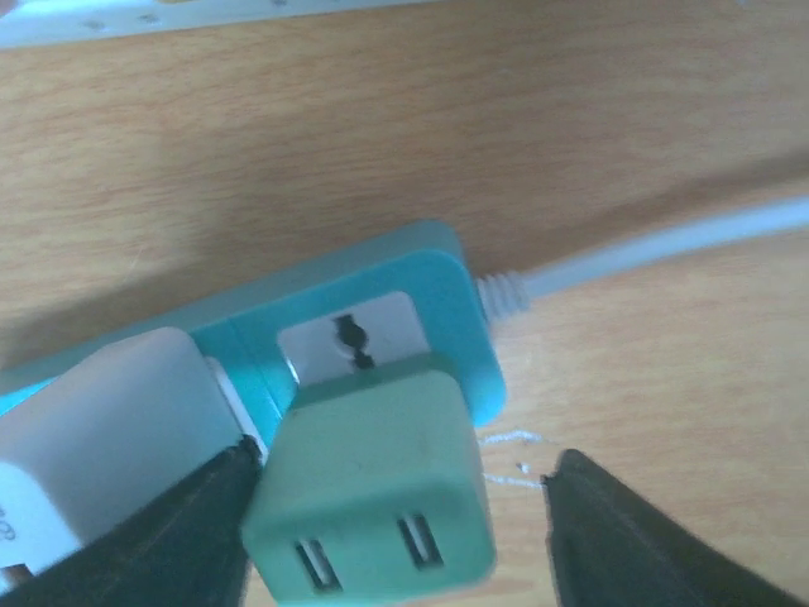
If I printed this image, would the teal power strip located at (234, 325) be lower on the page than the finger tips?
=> No
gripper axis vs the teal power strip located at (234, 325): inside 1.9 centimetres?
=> No
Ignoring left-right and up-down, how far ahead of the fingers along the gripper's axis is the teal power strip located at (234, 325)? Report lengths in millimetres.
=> 31 millimetres
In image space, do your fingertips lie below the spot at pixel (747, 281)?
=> Yes
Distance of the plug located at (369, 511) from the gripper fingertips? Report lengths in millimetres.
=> 19 millimetres
